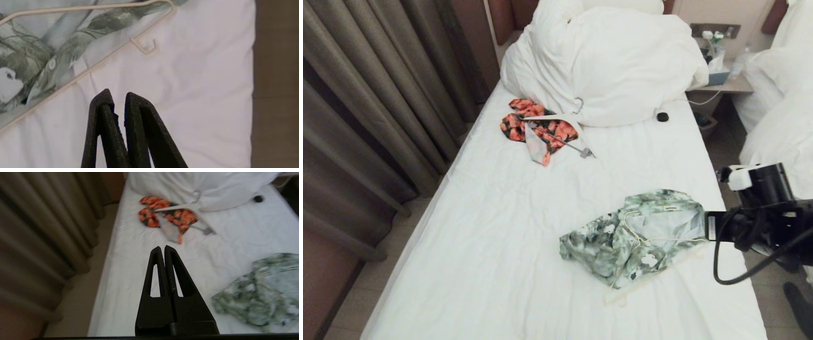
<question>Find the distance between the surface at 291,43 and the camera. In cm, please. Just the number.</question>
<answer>115.9</answer>
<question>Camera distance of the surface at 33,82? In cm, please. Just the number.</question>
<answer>38.6</answer>
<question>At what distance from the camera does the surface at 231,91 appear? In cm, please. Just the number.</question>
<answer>49.2</answer>
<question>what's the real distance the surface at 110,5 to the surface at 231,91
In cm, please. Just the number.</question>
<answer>19.3</answer>
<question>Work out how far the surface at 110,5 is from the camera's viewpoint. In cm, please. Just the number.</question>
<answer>43.0</answer>
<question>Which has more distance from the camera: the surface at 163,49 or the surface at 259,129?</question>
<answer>surface at 259,129</answer>
